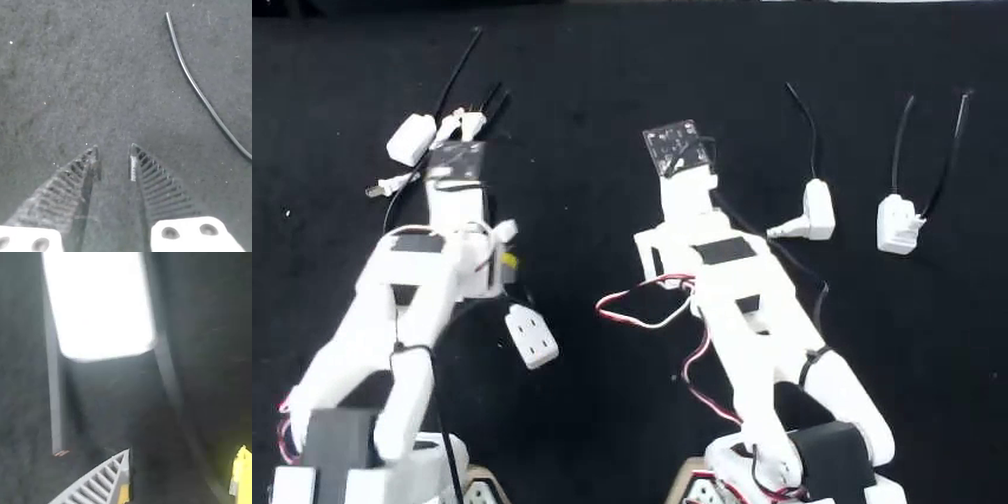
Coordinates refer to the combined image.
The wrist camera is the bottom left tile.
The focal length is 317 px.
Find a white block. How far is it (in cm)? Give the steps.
Location: (100, 304)
Edges: (51, 309), (148, 295)
Apparent size = √((148 − 51)² + (309 − 295)²) = 98 px
Real size ≈ 3.8 cm
Distance = focal length × real size ÷ apparent size = 317 × 3.8 ÷ 98 = 12.3 cm
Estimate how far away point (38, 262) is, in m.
0.127
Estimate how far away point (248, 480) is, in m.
0.106
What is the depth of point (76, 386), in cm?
13.3
